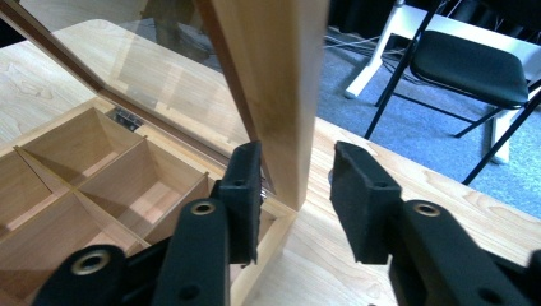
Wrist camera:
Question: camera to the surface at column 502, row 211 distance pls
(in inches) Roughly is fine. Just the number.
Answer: 13

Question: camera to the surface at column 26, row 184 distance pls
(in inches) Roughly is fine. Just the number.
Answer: 10

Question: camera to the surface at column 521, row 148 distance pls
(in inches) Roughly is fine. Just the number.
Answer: 54

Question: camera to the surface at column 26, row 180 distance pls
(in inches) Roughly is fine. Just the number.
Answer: 9

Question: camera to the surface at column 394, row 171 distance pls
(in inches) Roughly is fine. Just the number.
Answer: 14

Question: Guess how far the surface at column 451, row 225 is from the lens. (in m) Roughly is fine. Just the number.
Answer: 0.06

